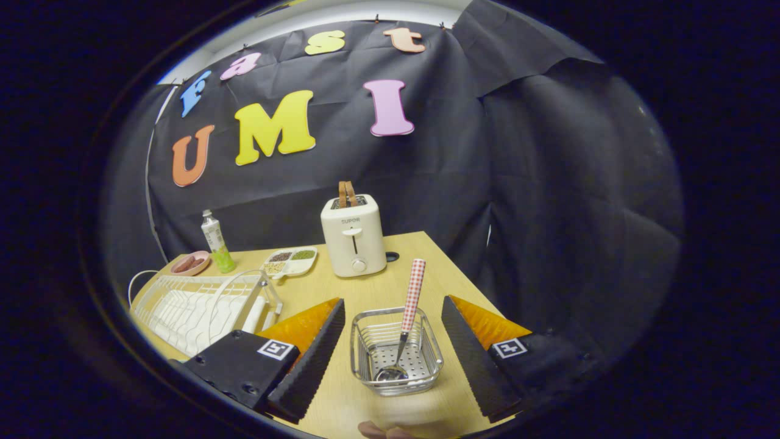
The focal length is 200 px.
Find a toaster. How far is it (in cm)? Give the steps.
Location: (350, 223)
Edges: (325, 240), (382, 231)
Span in the image = √((382 − 325)² + (240 − 231)²) = 58 px
Actual span ≈ 12.1 cm
Distance from the camera = focal length × actual span / span in the image = 200 × 12.1 / 58 = 41.7 cm
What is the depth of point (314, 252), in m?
0.550
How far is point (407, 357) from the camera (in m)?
0.206
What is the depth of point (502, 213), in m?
0.696
